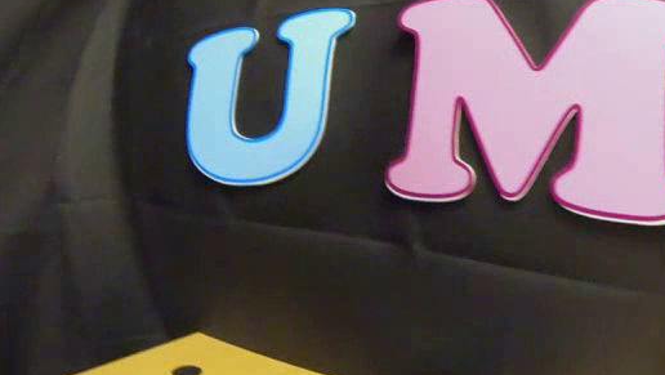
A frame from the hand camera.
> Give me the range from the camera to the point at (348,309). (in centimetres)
Roughly 57.4 cm
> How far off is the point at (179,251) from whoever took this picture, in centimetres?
Roughly 78.8 cm
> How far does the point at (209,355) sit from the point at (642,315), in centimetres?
Roughly 71.3 cm
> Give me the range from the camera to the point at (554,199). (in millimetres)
Roughly 399 mm
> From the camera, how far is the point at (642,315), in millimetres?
Roughly 342 mm
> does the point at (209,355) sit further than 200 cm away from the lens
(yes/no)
No
